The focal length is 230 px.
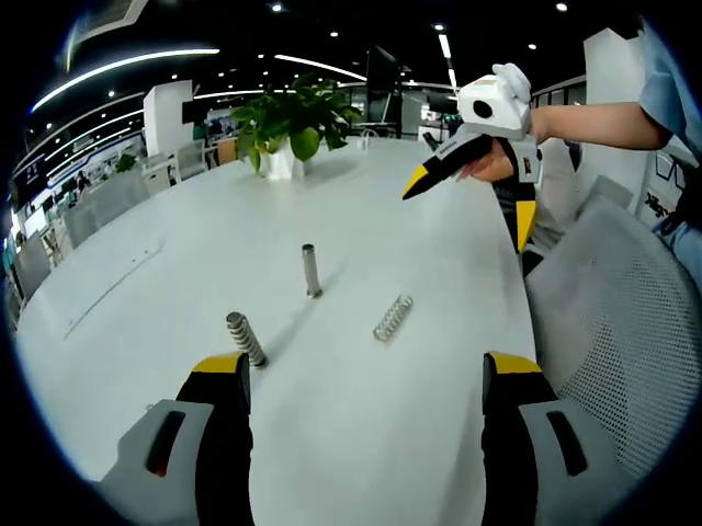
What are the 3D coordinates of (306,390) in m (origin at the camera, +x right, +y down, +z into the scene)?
(-0.041, 0.102, 0.152)

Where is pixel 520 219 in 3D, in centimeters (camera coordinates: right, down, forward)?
(14.5, -3.3, 17.3)

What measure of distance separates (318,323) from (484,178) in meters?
0.70

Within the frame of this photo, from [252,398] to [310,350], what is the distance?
66 millimetres

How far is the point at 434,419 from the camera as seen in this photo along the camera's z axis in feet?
0.43

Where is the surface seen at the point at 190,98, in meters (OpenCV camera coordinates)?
(-3.850, -3.579, 3.236)

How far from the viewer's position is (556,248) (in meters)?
0.22

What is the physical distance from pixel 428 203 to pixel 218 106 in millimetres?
6416

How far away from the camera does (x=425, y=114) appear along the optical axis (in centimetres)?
481.9

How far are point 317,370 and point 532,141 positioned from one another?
1.012 feet

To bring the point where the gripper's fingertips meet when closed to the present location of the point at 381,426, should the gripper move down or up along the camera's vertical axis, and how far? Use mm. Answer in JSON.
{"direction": "down", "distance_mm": 59}

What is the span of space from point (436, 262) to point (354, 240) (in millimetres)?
118

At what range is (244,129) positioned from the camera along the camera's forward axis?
0.55 m

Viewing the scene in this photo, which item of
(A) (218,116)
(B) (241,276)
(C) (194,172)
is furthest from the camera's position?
(A) (218,116)

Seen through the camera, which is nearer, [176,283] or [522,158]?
[522,158]

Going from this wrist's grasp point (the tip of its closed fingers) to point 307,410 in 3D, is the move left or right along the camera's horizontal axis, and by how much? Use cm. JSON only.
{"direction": "left", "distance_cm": 4.2}

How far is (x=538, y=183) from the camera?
0.17m

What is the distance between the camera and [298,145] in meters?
0.51

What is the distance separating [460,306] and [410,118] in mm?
6155

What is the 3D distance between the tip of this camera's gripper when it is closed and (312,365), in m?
0.08

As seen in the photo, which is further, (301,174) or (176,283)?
(301,174)

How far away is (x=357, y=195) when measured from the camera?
0.49 meters

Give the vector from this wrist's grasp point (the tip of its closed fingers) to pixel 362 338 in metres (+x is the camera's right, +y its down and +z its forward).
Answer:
(-0.002, 0.014, 0.080)

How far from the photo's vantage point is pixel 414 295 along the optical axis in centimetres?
24.0

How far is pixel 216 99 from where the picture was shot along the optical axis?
4000 millimetres

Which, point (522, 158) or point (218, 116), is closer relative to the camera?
point (522, 158)

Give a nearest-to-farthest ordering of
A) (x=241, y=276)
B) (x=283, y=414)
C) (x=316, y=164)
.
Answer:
(x=283, y=414)
(x=241, y=276)
(x=316, y=164)
